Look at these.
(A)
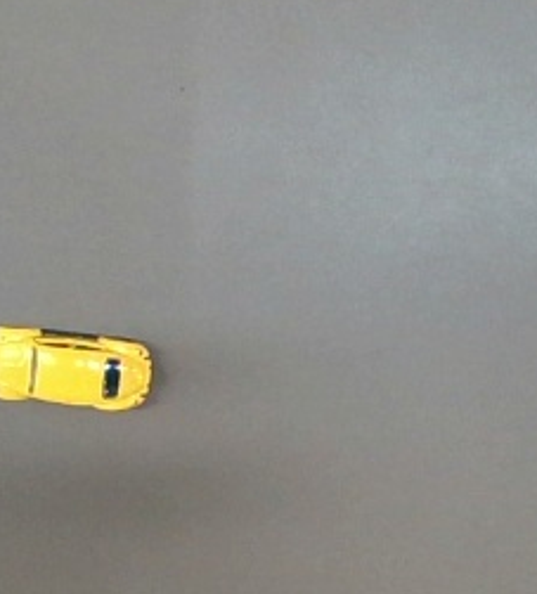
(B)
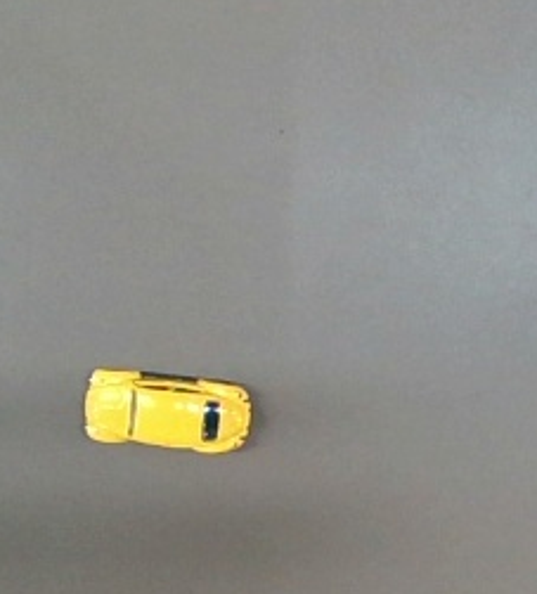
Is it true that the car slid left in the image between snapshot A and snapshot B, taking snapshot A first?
no
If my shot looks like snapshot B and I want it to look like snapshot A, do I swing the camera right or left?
right
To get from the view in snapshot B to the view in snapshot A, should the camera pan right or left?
right
